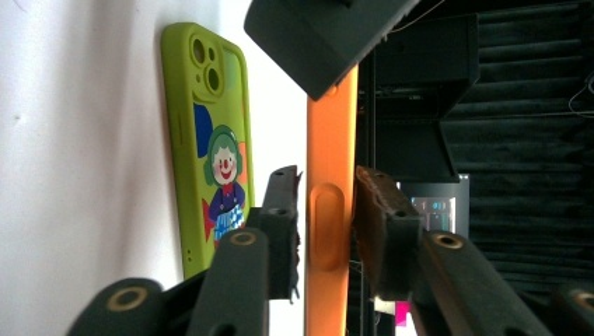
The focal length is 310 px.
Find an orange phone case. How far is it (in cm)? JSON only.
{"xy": [331, 111], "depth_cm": 8.2}
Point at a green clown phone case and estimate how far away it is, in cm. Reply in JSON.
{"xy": [205, 74], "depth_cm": 16.7}
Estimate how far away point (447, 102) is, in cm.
141.0
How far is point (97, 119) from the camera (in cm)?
11.7
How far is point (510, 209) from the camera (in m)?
1.843
